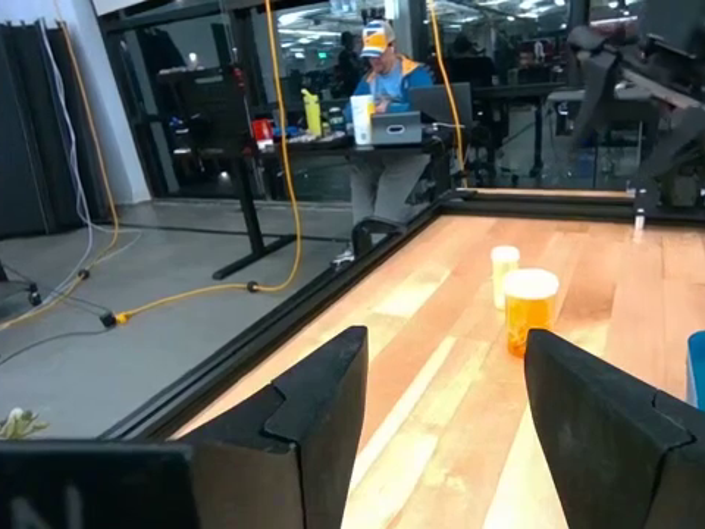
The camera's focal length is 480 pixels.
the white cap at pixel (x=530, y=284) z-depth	39.0 cm.
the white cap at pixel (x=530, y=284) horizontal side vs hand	Right.
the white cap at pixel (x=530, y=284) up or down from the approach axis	Down.
